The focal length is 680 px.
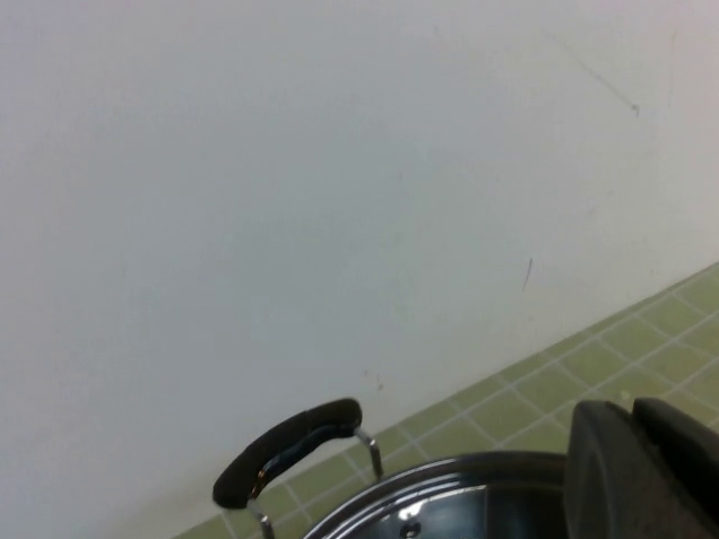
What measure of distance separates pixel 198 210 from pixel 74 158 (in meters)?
0.076

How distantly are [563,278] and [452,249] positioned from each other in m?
0.130

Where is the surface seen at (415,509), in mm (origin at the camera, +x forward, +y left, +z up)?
(341, -28, -120)

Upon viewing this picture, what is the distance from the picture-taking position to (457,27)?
1.452 feet

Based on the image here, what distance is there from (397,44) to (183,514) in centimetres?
36.5

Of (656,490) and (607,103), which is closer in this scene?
(656,490)

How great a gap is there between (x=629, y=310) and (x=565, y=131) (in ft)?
0.706

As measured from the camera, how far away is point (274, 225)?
445 mm

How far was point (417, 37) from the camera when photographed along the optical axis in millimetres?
434

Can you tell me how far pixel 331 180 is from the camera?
17.78 inches

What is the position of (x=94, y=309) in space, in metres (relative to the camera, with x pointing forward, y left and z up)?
(0.410, 0.159, -0.024)

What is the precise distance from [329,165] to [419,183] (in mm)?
75

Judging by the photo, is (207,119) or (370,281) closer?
(207,119)

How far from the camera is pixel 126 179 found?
0.388 m

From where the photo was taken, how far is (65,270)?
0.393 m

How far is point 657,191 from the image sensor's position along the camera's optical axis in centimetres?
60.0

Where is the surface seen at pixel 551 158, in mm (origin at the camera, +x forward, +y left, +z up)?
(531, -150, 87)

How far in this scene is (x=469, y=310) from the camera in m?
0.560

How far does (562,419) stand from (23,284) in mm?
401

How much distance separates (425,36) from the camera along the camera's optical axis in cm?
43.6

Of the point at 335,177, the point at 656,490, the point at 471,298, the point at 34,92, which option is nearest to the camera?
the point at 656,490

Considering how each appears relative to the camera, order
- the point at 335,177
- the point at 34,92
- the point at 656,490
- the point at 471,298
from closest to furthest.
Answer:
the point at 656,490
the point at 34,92
the point at 335,177
the point at 471,298

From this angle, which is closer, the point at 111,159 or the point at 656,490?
the point at 656,490
